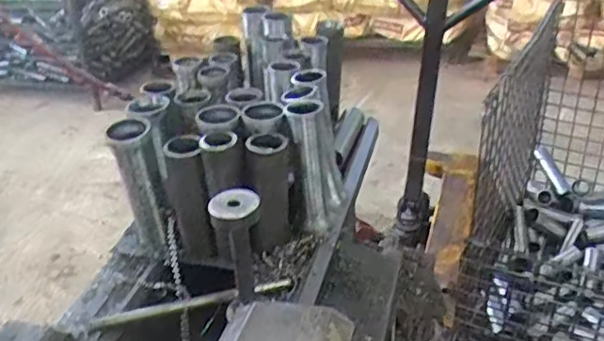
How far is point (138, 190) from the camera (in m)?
0.797
